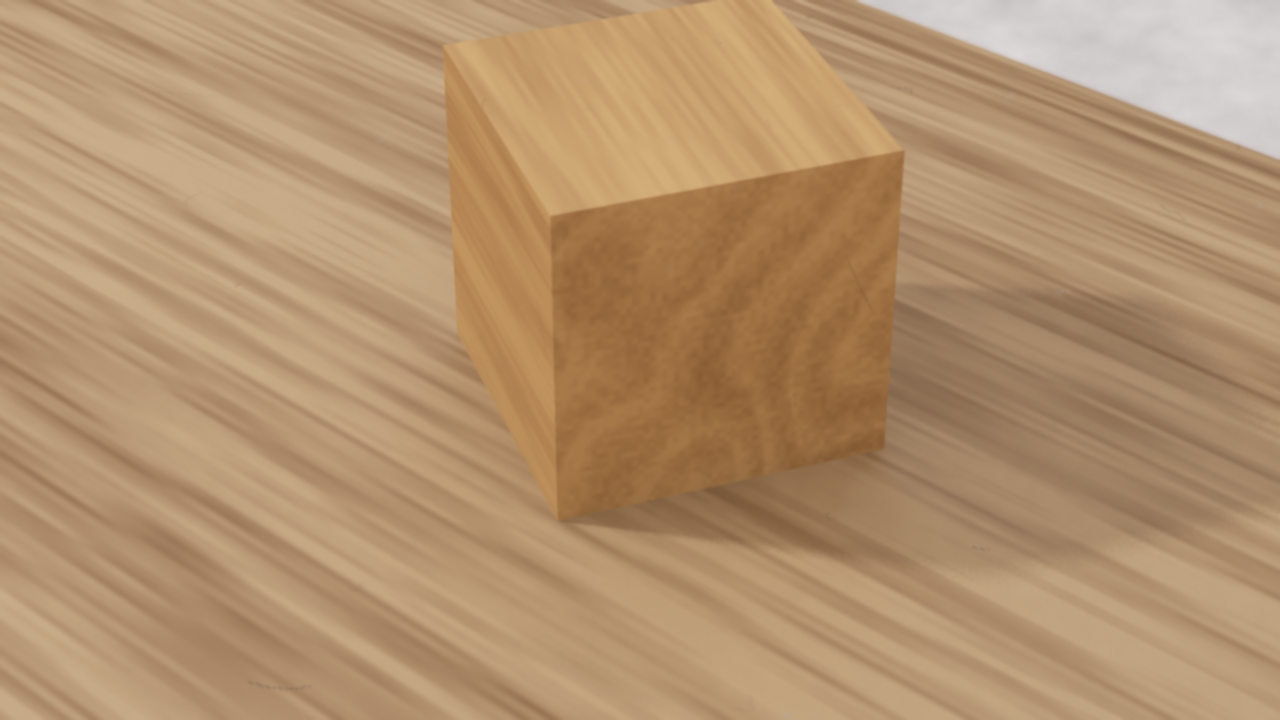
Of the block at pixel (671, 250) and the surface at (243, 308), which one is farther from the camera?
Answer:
the surface at (243, 308)
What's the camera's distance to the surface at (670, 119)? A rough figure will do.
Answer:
It's roughly 413 mm from the lens.
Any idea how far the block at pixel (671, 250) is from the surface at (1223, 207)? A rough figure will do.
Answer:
That's roughly 154 mm.
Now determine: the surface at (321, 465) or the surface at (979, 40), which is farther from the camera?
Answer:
It would be the surface at (979, 40).
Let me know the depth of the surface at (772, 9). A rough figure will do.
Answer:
It's about 445 mm away.
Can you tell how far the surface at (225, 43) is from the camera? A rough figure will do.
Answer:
Estimated at 563 mm.
